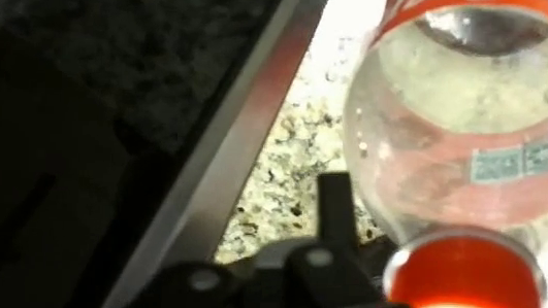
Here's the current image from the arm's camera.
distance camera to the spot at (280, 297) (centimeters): 12.3
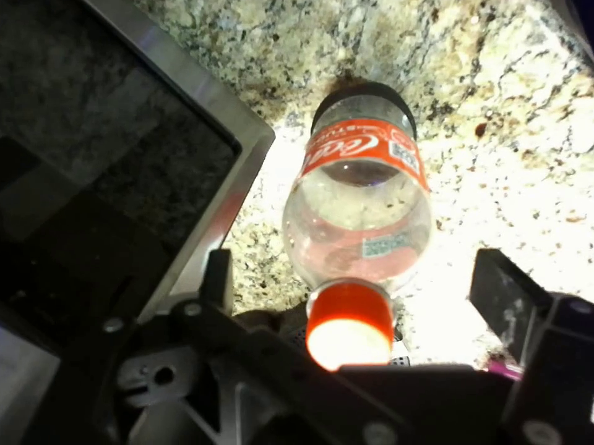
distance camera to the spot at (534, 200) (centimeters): 35.3
